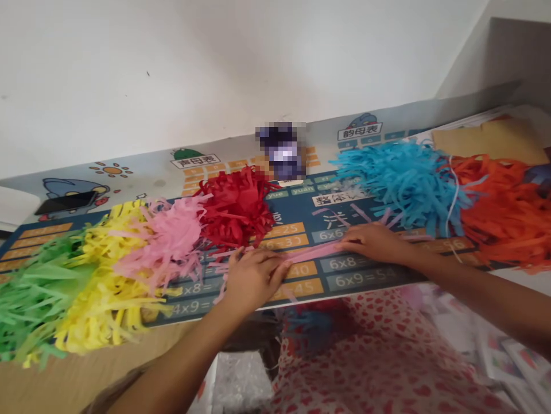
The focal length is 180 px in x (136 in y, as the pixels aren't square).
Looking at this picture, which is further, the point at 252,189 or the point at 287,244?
the point at 252,189

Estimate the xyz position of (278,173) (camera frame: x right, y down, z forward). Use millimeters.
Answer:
(10, -110, 454)

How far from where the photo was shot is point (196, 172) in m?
0.602

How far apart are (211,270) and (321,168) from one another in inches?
16.78

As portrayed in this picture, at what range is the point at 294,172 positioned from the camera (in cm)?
46.1

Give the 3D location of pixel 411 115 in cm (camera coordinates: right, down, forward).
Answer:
(36.6, -32.6, 44.5)

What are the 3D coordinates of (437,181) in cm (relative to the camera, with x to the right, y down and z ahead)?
(33.2, -7.0, 33.4)

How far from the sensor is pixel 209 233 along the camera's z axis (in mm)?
416

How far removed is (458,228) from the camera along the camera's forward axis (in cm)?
30.9

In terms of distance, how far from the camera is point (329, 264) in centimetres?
33.8

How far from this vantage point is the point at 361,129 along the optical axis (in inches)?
19.24

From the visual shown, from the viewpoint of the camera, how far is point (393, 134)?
498 mm

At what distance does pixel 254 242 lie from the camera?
0.402m

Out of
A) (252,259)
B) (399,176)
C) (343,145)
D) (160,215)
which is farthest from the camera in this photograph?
(343,145)

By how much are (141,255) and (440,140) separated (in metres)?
0.792

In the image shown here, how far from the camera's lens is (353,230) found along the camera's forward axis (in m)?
0.330

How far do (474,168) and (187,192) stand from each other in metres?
0.704

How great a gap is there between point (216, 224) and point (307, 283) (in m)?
0.242

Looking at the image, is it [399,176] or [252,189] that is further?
[252,189]

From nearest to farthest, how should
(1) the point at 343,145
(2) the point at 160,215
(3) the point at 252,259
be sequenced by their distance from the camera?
(3) the point at 252,259 < (2) the point at 160,215 < (1) the point at 343,145

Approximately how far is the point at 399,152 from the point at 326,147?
0.204m

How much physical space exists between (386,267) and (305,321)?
25.9 centimetres

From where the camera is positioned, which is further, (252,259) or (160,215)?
(160,215)
